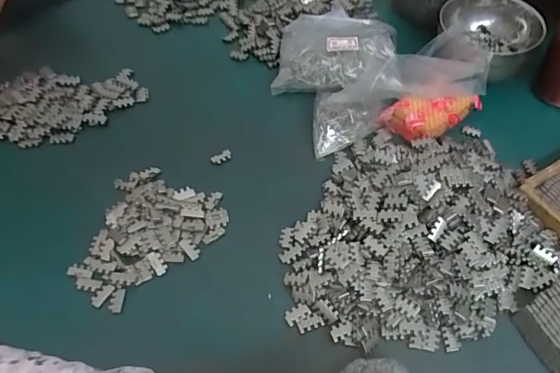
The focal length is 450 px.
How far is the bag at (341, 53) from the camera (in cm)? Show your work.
Edge pixels: (279, 57), (395, 50)
Physical size ≈ 13.0 cm
Size in pixels = √((395 − 279)² + (57 − 50)²) = 116 px
Distance = focal length × physical size ÷ size in pixels = 450 × 13.0 ÷ 116 = 50.4 cm
